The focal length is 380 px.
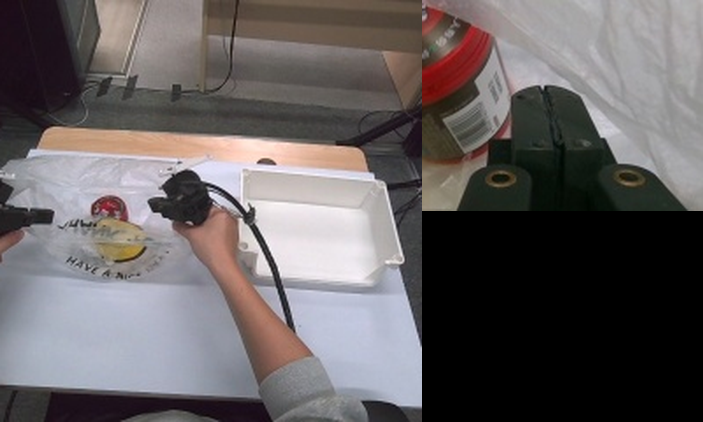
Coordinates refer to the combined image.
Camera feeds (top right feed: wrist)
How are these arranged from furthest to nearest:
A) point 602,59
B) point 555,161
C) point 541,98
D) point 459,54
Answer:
point 602,59
point 459,54
point 541,98
point 555,161

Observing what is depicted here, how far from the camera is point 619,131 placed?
0.194m

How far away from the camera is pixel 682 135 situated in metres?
0.192

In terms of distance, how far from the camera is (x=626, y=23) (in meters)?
0.230

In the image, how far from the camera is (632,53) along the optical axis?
22.0 cm

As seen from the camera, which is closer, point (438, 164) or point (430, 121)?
point (430, 121)

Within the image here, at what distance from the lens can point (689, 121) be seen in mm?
196

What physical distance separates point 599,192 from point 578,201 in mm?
10

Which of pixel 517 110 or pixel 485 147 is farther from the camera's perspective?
pixel 485 147

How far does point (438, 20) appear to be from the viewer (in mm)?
136

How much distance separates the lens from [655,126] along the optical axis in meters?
0.195

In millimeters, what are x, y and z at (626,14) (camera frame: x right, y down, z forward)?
(38, -54, 233)

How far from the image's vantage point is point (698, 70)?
214 mm

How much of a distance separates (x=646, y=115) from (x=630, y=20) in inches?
2.54

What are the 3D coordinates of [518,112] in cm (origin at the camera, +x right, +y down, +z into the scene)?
(-1.1, 0.2, 9.6)

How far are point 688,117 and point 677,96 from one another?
0.013m

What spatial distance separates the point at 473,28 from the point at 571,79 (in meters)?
0.084

